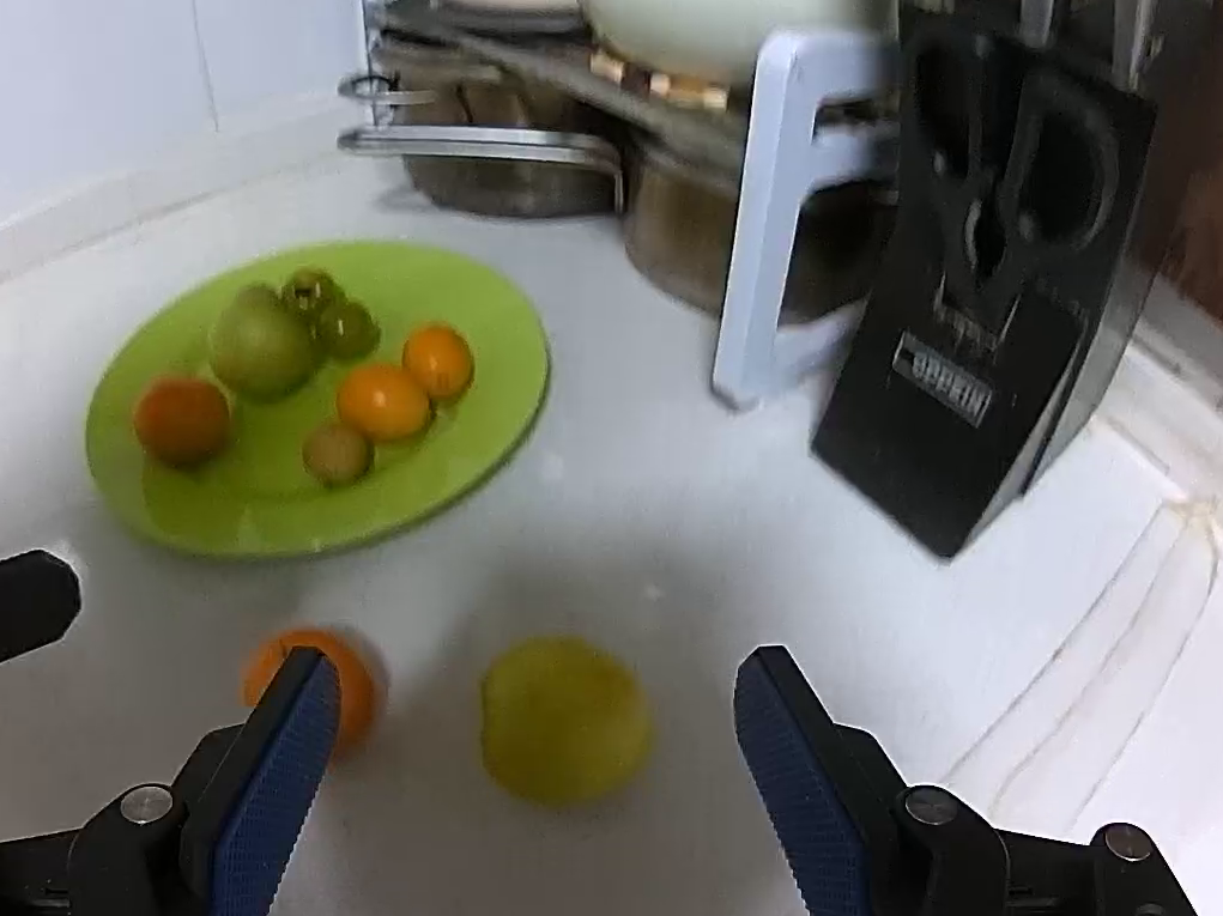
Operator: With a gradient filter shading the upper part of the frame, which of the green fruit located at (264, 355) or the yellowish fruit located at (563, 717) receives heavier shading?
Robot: the green fruit
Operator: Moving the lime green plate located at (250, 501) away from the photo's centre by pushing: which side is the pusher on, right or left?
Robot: right
